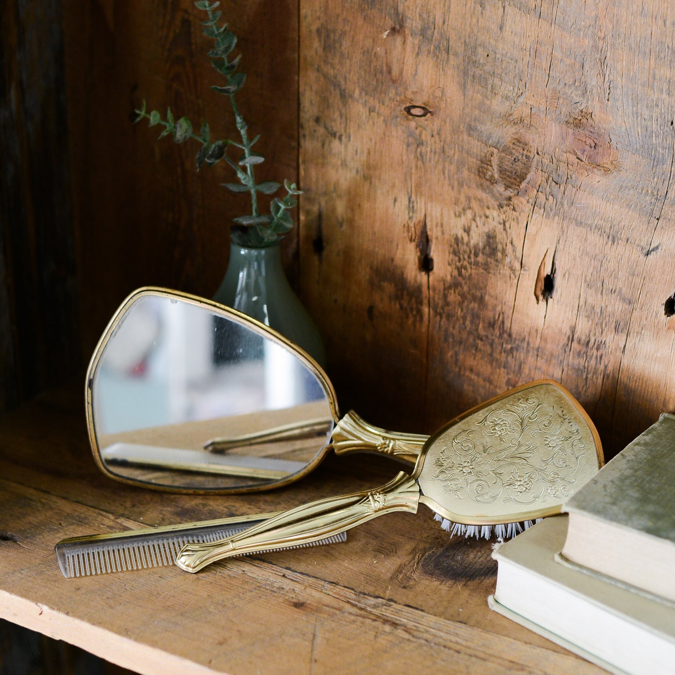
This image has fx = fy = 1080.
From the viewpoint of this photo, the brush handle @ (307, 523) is 511 millimetres away.
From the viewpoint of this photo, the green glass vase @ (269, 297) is 573 millimetres away.
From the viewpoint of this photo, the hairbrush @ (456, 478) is 522 millimetres away.
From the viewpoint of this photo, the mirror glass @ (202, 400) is 563 millimetres away.
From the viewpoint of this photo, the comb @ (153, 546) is 519 millimetres away.
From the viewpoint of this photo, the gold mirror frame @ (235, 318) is 545 millimetres away.
